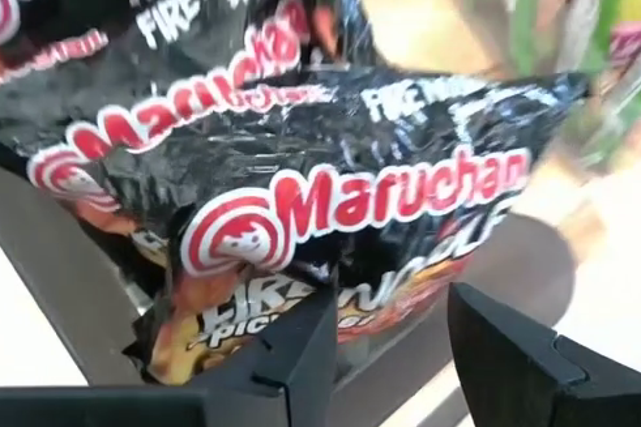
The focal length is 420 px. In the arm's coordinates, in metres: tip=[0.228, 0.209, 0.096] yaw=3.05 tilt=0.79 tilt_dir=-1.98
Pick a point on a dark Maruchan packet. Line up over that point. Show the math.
Dark Maruchan packet: pixel (343, 178)
Going straight down, the gripper lands at: (391, 302)
Offset right in the picture ≈ -0.022 m
Offset up in the picture ≈ 0.017 m
Picture right, in the arm's axes = (cos(yaw), sin(yaw)) = (cos(3.05), sin(3.05)) = (-0.996, 0.091)
Picture up, in the arm's axes = (-sin(yaw), cos(yaw)) = (-0.091, -0.996)
Move = offset right × picture right + offset up × picture up = -0.022 × (-0.996, 0.091) + 0.017 × (-0.091, -0.996) = (0.020, -0.019) m
Target = tip + move = (0.228, 0.209) + (0.020, -0.019) = (0.248, 0.190) m
Length of the move = √(0.020² + (-0.019)²) = 0.028 m
Lined up before the move (within 0.02 m)? 0.028 ≥ 0.02, so no
